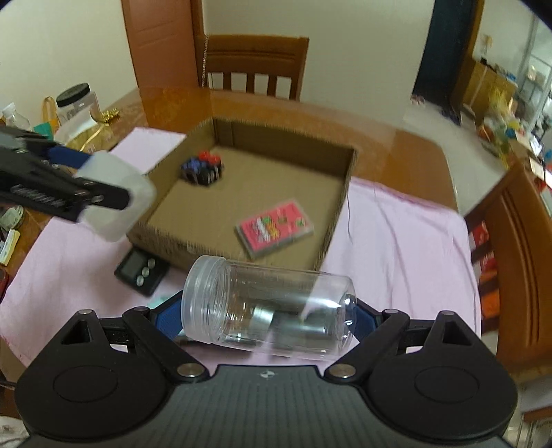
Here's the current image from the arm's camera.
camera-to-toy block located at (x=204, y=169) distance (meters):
0.4
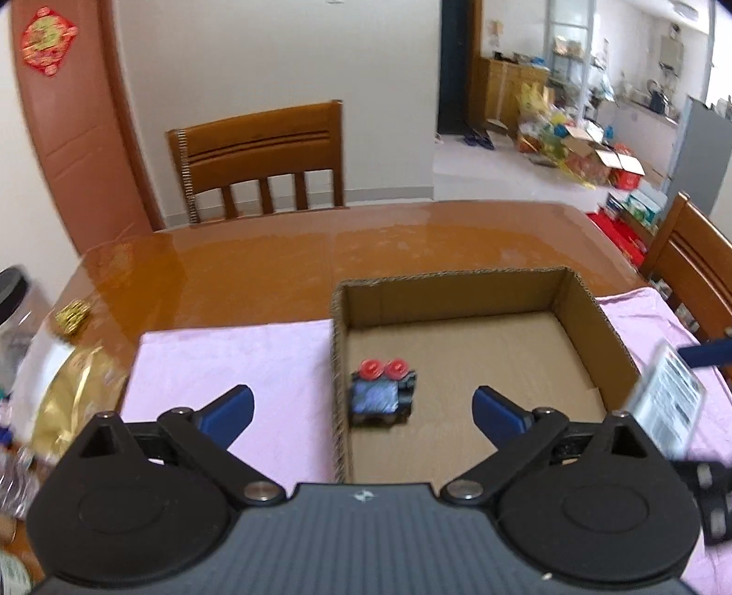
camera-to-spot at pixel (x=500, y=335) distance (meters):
0.3
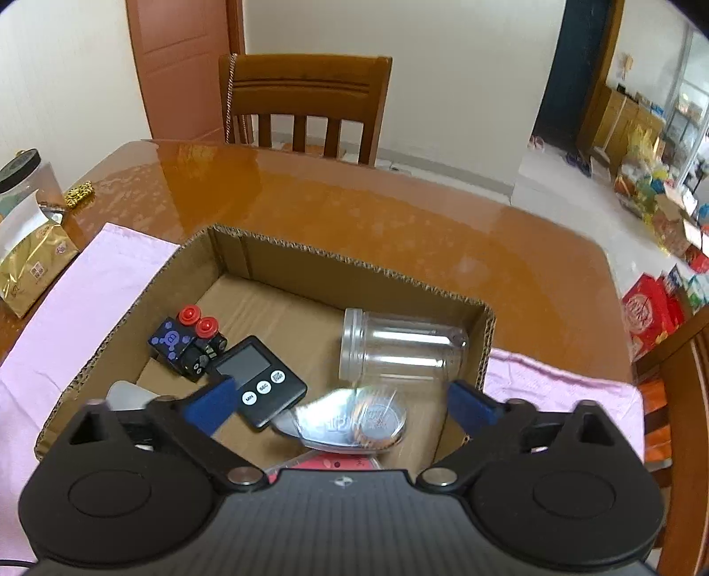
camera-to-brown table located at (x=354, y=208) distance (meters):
0.4
